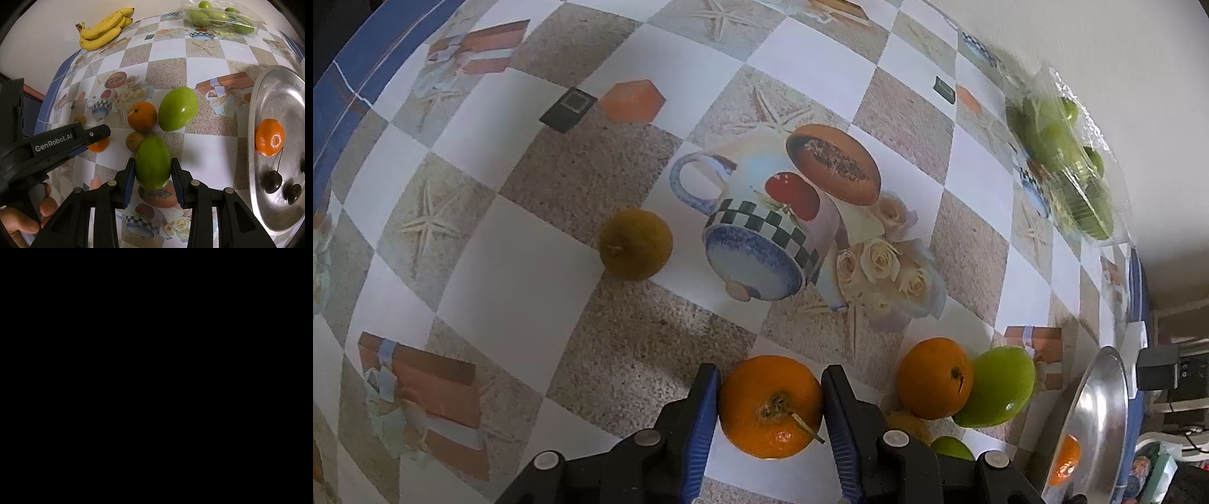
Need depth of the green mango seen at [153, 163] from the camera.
4.2 in.

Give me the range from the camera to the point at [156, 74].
6.7 in.

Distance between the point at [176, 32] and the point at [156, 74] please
5.3 in.

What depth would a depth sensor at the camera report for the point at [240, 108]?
4.5 in.

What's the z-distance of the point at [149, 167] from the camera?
4.1 in.

